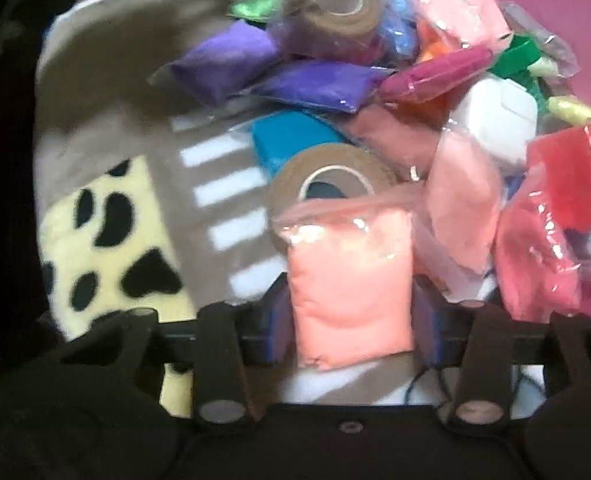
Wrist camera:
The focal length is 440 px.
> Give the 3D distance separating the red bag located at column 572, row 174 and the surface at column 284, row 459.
15.7 centimeters
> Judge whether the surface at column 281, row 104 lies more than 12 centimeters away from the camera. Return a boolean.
true
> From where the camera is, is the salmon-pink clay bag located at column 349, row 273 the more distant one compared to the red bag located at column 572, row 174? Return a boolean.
false
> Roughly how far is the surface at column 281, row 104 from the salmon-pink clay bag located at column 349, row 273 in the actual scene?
12.9 centimeters
